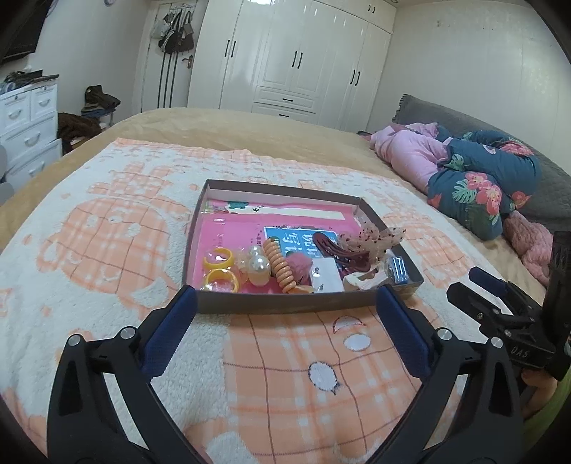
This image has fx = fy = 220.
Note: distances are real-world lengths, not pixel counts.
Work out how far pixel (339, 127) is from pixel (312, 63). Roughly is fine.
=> 93cm
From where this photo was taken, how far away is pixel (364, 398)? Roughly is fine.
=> 14cm
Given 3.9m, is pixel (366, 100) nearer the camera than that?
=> yes
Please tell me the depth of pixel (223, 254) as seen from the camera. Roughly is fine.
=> 26cm
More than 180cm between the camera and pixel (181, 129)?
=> no
